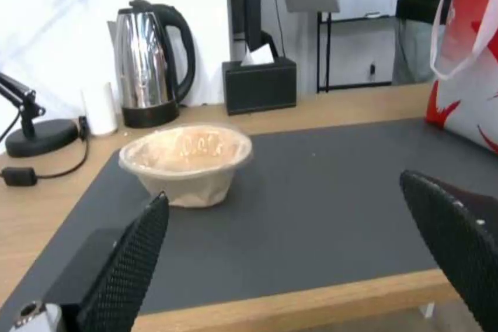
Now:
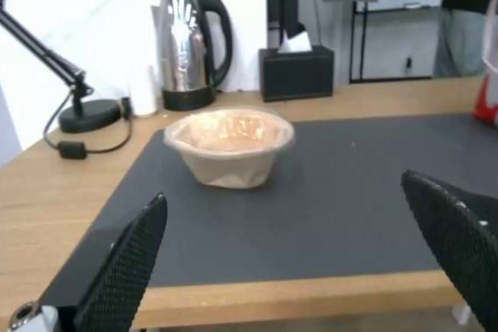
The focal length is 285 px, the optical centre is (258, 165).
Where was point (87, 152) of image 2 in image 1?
[37, 178]
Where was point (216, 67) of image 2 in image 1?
[179, 82]
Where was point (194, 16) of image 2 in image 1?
[153, 30]
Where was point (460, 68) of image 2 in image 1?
[414, 75]
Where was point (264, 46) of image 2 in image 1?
[228, 59]
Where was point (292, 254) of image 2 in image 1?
[250, 272]
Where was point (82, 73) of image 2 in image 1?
[31, 93]
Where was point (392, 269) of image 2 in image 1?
[347, 279]
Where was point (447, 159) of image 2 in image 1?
[402, 164]
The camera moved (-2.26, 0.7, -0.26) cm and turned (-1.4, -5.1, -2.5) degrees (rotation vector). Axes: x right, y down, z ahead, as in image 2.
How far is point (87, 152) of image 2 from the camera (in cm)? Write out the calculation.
Same point in image 1: (37, 178)
Lens distortion: small
With the camera's turn undone = (37, 178) rotated by (1.4, 5.1, 2.5) degrees = (75, 162)
Parallax in x = 75 − 87 = -12 px
Pixels from centre = 75 − 258 = -183 px
Depth = (focal length × move right − pixels from centre × move ahead) ÷ parallax = (285 × (-2.26) − (-183) × (-0.26)) ÷ (-12) = (-644.1 − 47.58) ÷ (-12) = -691.68 ÷ (-12) = 57.6 cm
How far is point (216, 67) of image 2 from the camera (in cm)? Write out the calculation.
Same point in image 1: (179, 82)
Lens distortion: small, but non-square pixels can throw off triangulation
Estimated depth ≈ 84.9 cm
